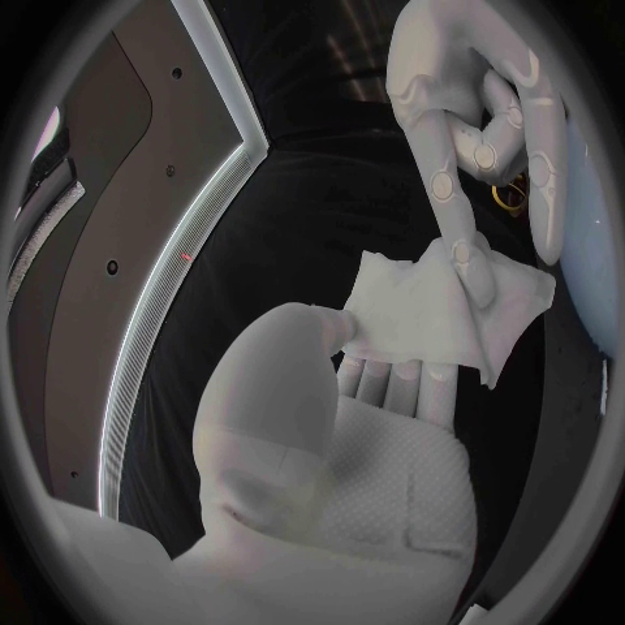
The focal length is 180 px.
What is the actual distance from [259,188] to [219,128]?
1.585ft

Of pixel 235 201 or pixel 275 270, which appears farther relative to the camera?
pixel 235 201

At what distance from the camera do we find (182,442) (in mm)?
642

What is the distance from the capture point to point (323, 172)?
3.115ft

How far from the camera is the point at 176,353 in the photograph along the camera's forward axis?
2.708 ft

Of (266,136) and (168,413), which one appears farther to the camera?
(266,136)

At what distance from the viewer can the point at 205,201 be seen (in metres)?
0.989

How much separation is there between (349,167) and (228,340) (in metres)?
1.001

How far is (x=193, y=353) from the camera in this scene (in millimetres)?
788

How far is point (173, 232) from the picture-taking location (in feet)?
2.907

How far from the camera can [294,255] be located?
798 millimetres

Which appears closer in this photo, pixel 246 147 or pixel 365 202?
pixel 365 202

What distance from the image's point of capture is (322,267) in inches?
28.97

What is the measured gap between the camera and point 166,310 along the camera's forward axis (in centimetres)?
94.3

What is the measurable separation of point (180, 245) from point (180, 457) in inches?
39.35

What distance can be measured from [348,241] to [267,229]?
0.452m

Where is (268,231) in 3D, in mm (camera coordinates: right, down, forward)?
(-249, -355, 903)

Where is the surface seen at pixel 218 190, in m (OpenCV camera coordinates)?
(-0.688, -0.696, 1.041)

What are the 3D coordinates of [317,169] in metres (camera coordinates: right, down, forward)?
(0.012, -0.718, 0.977)

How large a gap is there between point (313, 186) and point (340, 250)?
43.1cm

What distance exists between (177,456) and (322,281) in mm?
991
